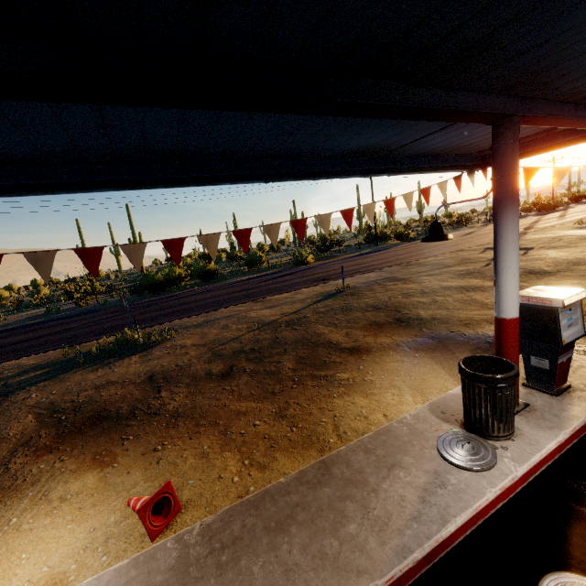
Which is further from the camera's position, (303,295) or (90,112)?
(303,295)

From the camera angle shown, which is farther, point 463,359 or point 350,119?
point 463,359

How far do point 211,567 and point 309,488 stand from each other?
121 cm

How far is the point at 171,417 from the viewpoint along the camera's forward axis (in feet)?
17.9

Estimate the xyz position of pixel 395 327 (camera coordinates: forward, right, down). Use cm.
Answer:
(834, 290, 98)

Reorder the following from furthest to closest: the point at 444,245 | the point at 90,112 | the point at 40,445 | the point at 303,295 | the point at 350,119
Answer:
1. the point at 444,245
2. the point at 303,295
3. the point at 40,445
4. the point at 350,119
5. the point at 90,112

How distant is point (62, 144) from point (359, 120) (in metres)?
3.21

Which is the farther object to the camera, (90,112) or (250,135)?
(250,135)

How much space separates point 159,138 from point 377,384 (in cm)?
530

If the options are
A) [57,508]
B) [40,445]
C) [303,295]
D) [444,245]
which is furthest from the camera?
[444,245]

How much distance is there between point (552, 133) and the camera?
5660 millimetres

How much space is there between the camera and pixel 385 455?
3723 millimetres

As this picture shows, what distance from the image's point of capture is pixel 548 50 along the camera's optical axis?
2506mm

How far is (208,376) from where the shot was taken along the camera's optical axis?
22.5ft

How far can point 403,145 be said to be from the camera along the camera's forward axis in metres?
4.93

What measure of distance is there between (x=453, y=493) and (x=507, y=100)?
4402mm

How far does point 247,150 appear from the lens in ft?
13.2

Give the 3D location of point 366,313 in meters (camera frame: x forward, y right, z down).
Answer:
(9.67, 2.43, 0.68)

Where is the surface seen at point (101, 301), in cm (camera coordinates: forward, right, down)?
(2136, -1398, 63)

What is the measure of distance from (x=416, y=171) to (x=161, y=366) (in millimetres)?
7609

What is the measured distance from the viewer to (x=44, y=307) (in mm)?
23906

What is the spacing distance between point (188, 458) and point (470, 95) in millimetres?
5831

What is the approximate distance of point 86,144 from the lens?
304 centimetres
